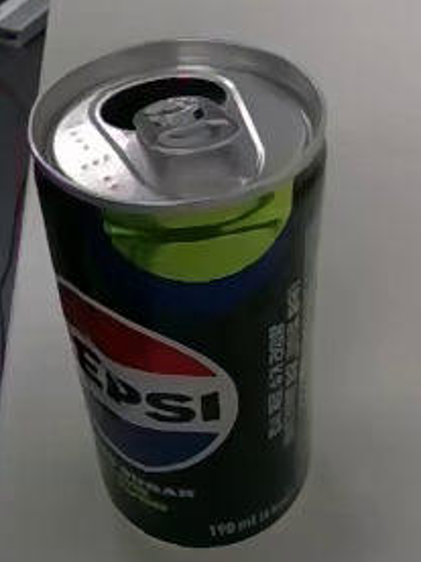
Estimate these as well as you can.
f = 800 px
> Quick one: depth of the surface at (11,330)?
240 millimetres.
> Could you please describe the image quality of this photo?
The photo is somewhat soft and low in resolution, with dim lighting.
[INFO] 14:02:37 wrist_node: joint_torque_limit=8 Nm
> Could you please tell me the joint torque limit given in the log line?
8 Nm
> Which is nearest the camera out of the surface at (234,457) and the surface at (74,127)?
The surface at (74,127).
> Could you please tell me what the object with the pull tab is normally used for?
It is normally used to hold a drink.
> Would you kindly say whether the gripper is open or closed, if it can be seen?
No gripper is visible
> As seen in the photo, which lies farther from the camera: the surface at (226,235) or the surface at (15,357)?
The surface at (15,357).
